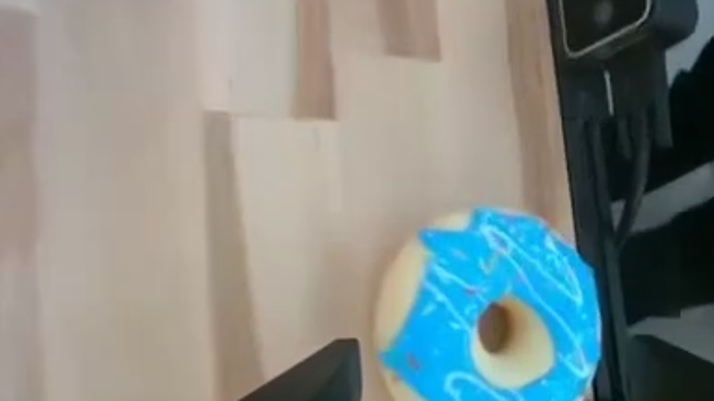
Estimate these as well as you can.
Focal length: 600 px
Work out how far the spot at pixel 199,387 is from the camera's viewpoint.
A: 0.128 m
B: 0.183 m
B

From this vantage point, how far off is the donut located at 493,333?
A: 0.101 m
B: 0.203 m
C: 0.025 m
D: 0.050 m
B

the depth at the spot at pixel 307,270?
A: 0.202 m
B: 0.365 m
C: 1.196 m
D: 0.661 m
A

Give me the depth of the spot at pixel 196,355.
A: 0.106 m
B: 0.185 m
B

Estimate depth: the spot at pixel 145,117.
A: 0.196 m
B: 0.336 m
A

